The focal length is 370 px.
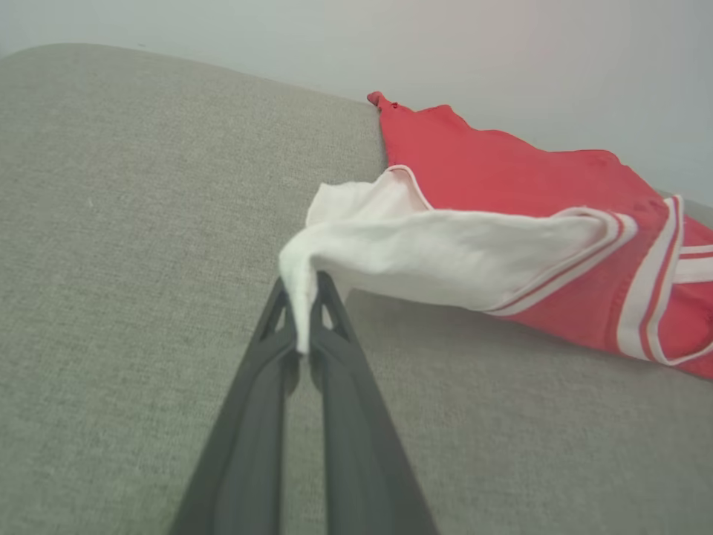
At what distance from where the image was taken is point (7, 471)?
4.67 inches

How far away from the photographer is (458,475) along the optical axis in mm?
166

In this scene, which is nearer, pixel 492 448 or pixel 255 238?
pixel 492 448

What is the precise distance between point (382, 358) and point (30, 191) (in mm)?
224

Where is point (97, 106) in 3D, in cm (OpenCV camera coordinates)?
(-20.5, -12.8, 26.2)

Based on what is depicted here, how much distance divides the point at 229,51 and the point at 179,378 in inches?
20.77

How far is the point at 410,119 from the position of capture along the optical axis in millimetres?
385

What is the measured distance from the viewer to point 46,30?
19.11 inches

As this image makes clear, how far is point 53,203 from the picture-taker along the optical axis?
19.0 cm

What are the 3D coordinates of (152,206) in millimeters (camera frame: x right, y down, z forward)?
(-123, -37, 206)

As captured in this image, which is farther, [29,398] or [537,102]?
[537,102]

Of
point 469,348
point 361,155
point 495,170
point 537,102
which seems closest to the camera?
point 469,348

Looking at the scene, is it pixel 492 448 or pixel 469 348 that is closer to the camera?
pixel 492 448

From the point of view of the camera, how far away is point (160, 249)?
0.190 m

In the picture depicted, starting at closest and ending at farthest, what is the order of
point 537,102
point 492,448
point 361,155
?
point 492,448 < point 361,155 < point 537,102

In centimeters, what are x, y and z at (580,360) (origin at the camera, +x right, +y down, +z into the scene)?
(13.0, 5.4, 22.3)

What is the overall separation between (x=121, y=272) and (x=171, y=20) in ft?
1.620

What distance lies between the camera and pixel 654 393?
0.737 ft

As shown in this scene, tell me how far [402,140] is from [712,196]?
69.2 cm

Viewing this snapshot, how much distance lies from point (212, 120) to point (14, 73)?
188mm

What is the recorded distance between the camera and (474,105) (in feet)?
1.875

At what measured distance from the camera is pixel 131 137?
0.244m

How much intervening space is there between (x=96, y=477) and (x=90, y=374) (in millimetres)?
41
